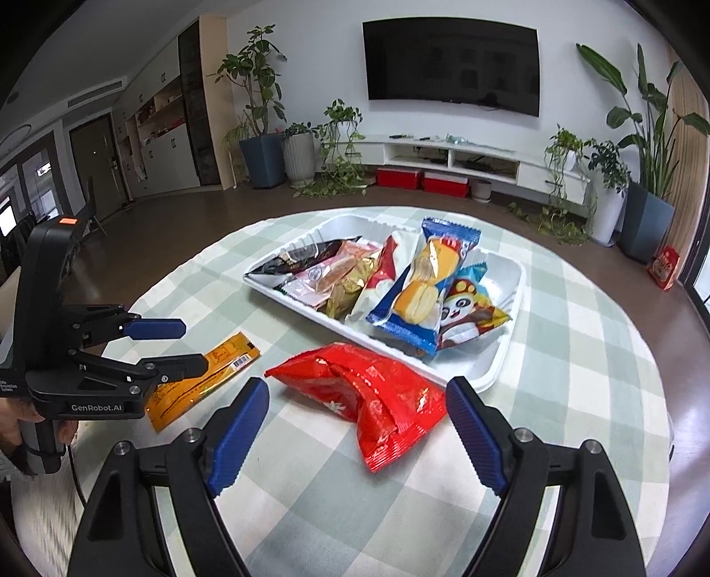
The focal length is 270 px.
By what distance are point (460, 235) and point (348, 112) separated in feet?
6.828

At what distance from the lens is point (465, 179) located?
5.767 ft

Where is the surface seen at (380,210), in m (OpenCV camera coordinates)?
(0.045, -0.183, 0.483)

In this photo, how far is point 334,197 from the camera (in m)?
1.955

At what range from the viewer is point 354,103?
1.839 meters

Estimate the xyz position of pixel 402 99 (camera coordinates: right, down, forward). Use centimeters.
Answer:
(37.2, -166.4, 167.8)

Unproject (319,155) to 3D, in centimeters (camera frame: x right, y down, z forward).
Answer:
(-32.9, -136.7, 214.2)

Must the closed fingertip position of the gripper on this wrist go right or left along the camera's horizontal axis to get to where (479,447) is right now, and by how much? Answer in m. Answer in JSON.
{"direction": "right", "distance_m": 0.041}

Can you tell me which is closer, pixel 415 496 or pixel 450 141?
pixel 415 496

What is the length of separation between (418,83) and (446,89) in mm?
221

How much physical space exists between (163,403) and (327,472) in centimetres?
15.7

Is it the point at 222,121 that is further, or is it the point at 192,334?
the point at 222,121

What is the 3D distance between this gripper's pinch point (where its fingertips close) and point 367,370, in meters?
0.036

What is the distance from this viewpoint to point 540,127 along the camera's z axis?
1.328 meters

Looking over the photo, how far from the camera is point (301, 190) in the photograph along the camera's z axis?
2.127 meters

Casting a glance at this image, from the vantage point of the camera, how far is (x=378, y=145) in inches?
69.60

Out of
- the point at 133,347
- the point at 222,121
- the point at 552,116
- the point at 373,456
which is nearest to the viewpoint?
the point at 373,456

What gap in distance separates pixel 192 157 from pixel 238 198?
4.212 feet

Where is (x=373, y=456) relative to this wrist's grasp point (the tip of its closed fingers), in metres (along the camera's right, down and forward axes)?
(0.009, 0.048, 0.009)

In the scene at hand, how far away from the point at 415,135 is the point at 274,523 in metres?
2.361

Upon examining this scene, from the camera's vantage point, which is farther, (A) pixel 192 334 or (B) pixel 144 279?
(B) pixel 144 279

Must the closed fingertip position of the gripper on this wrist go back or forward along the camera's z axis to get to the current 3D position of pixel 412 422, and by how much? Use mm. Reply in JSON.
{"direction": "forward", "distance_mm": 23}

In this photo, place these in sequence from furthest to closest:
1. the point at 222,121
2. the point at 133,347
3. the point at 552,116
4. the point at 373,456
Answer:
the point at 222,121 → the point at 552,116 → the point at 133,347 → the point at 373,456

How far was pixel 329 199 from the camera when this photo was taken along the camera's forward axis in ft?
6.317

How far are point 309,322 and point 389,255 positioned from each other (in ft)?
0.347

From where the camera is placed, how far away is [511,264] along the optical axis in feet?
0.906

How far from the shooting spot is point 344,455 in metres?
0.167
